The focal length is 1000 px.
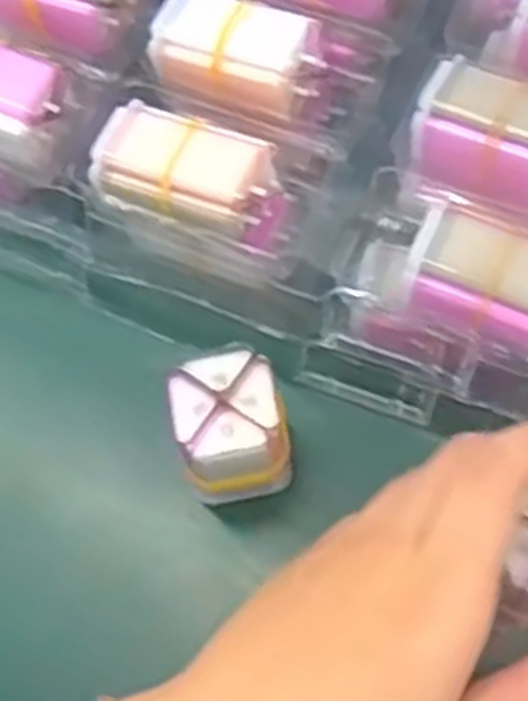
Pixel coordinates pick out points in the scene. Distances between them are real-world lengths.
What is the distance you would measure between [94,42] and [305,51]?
8.3 centimetres

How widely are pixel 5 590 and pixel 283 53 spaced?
245mm

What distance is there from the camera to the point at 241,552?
0.363m

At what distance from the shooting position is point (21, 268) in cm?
40.3

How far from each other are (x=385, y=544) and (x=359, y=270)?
4.34 inches

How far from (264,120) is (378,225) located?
5.7 centimetres

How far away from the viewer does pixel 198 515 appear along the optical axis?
0.358 m

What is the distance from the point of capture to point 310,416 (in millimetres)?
394

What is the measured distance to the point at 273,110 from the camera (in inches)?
14.02

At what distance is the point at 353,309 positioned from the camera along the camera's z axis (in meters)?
0.352

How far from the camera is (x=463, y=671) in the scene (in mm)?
268

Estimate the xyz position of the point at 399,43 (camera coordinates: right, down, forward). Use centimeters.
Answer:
(5.5, -12.4, 39.6)

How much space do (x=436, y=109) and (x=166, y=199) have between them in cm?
9.7

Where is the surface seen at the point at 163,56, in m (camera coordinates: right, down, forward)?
(-0.037, -0.108, 0.362)

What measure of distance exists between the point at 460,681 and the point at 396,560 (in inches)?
1.35

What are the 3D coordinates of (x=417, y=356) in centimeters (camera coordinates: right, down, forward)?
(5.3, 0.2, 34.5)

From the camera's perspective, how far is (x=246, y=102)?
1.168ft

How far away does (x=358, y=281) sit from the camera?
35.1 cm
